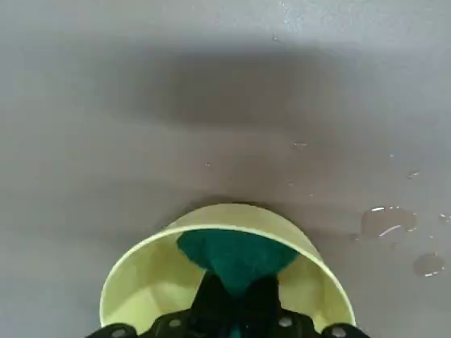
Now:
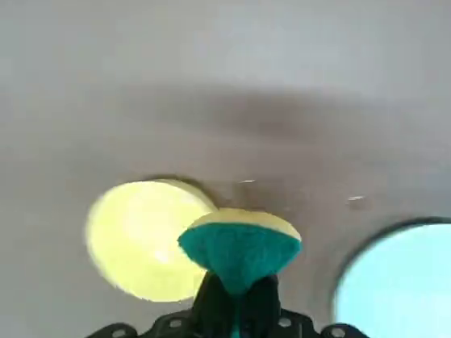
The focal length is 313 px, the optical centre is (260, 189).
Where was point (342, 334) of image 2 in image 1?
on the gripper
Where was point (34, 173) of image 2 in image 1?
[1, 182]
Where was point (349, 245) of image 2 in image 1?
out of view
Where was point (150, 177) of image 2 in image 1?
[211, 195]
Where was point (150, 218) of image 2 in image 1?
hidden
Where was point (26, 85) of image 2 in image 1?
out of view
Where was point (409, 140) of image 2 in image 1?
out of view
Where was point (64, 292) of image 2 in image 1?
out of view
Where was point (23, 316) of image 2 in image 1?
out of view
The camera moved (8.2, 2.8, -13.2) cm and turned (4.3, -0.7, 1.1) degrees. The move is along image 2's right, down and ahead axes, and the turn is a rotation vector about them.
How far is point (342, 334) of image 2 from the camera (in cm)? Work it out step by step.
Same point in image 1: it moves with the camera, so can't triangulate
Depth ~ 9.8 cm
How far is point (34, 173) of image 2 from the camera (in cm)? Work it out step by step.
Same point in image 1: (1, 182)
Lens distortion: small
Corrected for the turn = (1, 182) rotated by (-4.3, 0.7, -1.1) degrees = (7, 210)
Disparity in y = 210 - 173 = 37 px
Pixels from centre = 210 - 189 = 21 px
Depth = (focal length * move down - pixels from centre * move ahead) / disparity = (313 * 2.8 - 21 * (-13.2)) / 37 = (876.4 - (-277.2)) / 37 = 1153.6 / 37 = 31.2 cm
